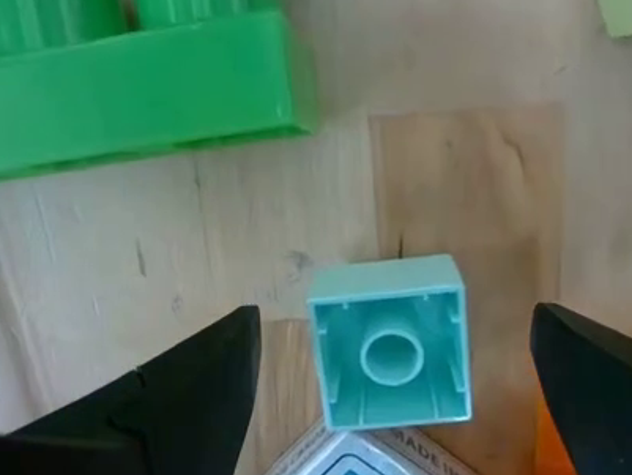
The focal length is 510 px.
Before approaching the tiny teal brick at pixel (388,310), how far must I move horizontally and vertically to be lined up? 0.3 cm to the left, 0.4 cm up
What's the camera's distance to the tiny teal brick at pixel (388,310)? about 10.6 cm
